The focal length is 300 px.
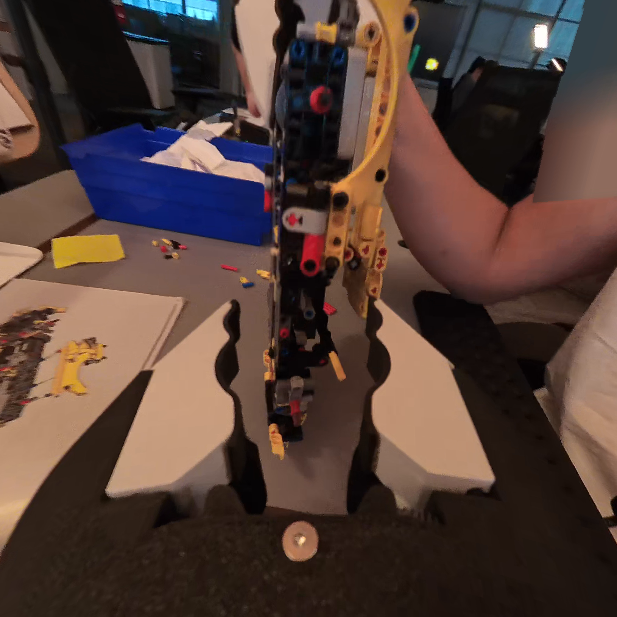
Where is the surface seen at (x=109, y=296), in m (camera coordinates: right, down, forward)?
(-0.233, -0.012, 0.357)

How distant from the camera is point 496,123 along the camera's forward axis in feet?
3.530

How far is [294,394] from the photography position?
0.552ft

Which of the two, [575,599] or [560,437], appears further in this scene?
[560,437]

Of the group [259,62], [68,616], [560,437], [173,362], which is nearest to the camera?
[68,616]

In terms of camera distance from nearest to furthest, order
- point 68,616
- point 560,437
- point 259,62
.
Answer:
1. point 68,616
2. point 259,62
3. point 560,437

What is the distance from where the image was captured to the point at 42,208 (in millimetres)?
497

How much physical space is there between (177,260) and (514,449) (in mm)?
449

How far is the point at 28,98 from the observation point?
355.6cm

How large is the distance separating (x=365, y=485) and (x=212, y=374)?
190 mm

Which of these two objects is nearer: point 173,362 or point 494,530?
point 494,530

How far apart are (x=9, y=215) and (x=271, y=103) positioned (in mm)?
533

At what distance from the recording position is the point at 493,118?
1.093 metres

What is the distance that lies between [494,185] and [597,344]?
2.970 feet

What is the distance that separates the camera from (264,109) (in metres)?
0.159

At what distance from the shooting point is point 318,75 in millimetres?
123

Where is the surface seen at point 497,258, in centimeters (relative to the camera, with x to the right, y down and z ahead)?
(21.3, -5.4, 35.1)

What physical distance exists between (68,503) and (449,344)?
0.359m

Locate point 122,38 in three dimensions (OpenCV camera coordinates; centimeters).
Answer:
(-72.6, -104.3, 126.3)

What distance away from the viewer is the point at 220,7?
5190mm

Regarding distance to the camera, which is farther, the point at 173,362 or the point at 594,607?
the point at 173,362

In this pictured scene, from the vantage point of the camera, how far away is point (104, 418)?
2.88 inches

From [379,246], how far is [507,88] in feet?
4.352
